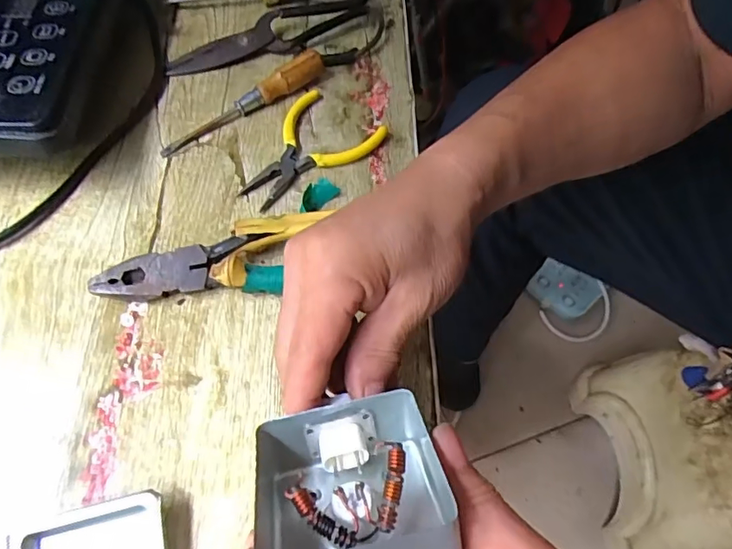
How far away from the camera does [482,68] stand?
954 mm

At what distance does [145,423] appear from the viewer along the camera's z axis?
29.9 cm

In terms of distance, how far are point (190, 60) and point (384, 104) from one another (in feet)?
0.560

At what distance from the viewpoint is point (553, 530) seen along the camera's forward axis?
2.319 ft

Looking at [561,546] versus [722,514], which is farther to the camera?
[561,546]

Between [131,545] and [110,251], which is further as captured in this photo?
[110,251]

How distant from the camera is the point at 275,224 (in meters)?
0.343

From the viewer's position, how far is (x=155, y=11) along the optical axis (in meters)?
0.484

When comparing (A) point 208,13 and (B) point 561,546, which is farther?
(B) point 561,546

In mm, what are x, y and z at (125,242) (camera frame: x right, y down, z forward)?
(-166, -22, 361)

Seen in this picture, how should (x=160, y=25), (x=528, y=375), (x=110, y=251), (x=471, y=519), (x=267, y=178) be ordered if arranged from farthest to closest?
(x=528, y=375)
(x=160, y=25)
(x=267, y=178)
(x=110, y=251)
(x=471, y=519)

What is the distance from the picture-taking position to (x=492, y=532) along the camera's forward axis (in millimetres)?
188

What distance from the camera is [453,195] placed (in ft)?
0.837

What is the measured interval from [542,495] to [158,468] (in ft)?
1.990

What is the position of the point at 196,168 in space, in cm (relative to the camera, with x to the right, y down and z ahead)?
(-12.9, -8.1, 40.0)

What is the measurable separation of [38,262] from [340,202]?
0.209 m

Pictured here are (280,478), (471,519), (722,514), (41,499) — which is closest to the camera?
(471,519)

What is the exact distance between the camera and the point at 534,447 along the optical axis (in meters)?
0.774

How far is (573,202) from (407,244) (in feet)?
0.701

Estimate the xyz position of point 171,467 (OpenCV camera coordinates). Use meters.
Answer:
(-0.107, 0.106, 0.288)

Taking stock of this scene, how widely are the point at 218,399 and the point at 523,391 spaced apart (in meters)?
0.620

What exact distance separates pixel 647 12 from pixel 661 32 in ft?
0.085

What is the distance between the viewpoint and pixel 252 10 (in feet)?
1.670
